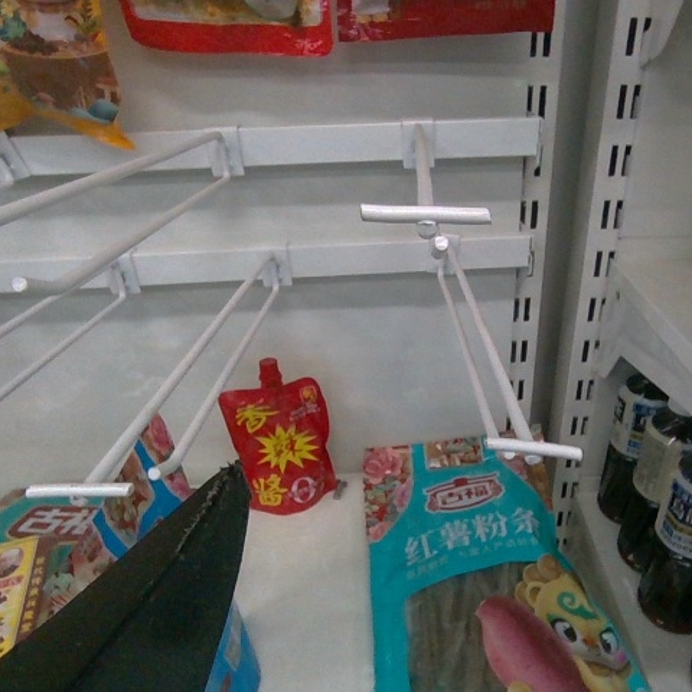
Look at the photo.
Would the gripper have to move left or right to meet the teal noodle pack at pixel 483,609?
Answer:
right
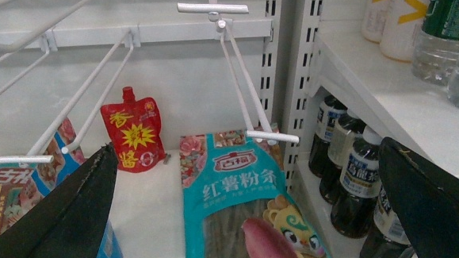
Would the gripper have to move left or right to meet the teal noodle pack at pixel 244,224?
Answer:
right
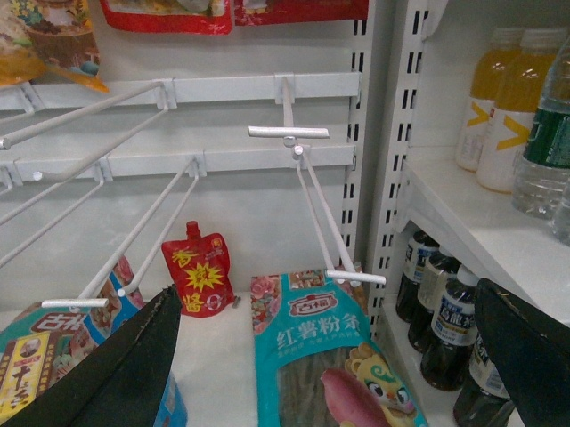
Would the gripper have to move left or right to meet the teal noodle pack at pixel 323,375?
Answer:
right
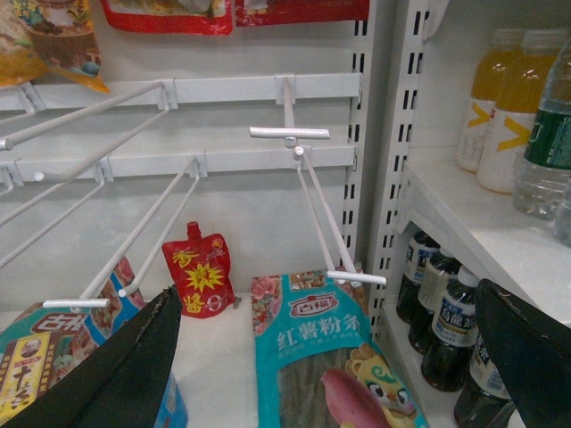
Would the gripper have to move left or right to meet the teal noodle pack at pixel 324,374?
Answer:
right
